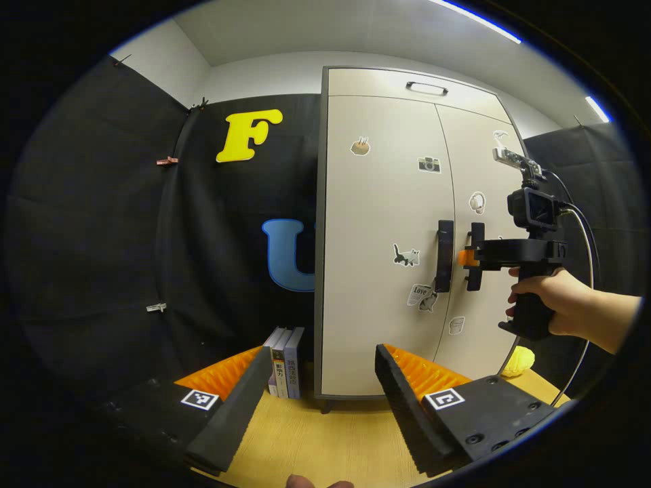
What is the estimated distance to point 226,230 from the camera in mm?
805

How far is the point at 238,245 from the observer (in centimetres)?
82.1

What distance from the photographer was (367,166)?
386 mm

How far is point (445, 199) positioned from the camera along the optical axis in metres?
0.373

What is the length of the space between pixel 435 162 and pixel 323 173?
0.748 feet

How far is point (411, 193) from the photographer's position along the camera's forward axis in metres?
0.380

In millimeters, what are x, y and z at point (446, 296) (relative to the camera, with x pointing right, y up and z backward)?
(240, -118, -378)

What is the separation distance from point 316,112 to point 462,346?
108.0 cm

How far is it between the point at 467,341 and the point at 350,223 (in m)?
0.401

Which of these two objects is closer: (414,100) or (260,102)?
(414,100)

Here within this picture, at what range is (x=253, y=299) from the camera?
845 millimetres

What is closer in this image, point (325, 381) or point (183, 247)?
point (325, 381)

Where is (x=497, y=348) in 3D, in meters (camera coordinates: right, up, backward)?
(0.427, -0.293, -0.353)

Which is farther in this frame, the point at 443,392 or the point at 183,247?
the point at 183,247

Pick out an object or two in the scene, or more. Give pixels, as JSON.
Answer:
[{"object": "wooden floor", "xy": [324, 440]}]

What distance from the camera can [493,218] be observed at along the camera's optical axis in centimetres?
35.9

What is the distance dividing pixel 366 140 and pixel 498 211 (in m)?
0.328

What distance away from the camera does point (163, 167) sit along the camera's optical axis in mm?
673
